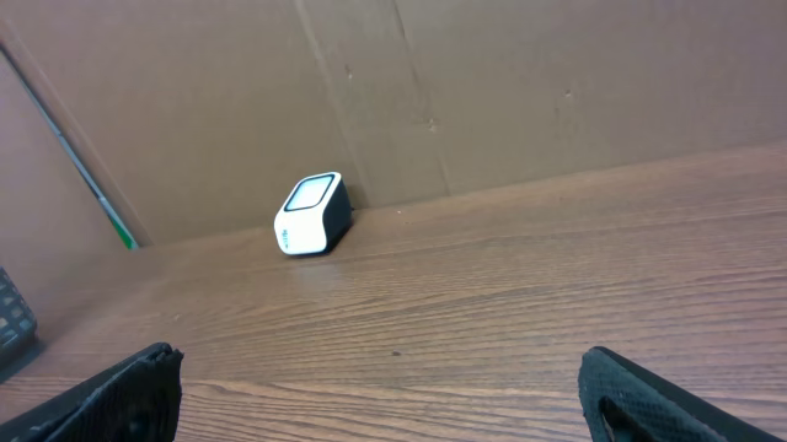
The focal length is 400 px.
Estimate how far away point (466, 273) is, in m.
0.441
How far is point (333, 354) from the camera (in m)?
0.392
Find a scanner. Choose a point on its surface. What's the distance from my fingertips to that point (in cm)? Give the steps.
Where the fingertips would meet: pixel (389, 365), depth ~ 9.5 cm
Scanner: pixel (310, 214), depth ~ 58.2 cm
Ahead = object depth - fingertip depth = 58.2 - 9.5 = 48.7 cm
Right of the fingertips ~ -11.5 cm
Down from the fingertips ~ -4.2 cm
Straight-line distance = sqrt(ahead**2 + right**2 + down**2) = sqrt(48.7**2 + (-11.5)**2 + (-4.2)**2) = 50.2 cm
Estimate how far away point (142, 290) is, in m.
0.705
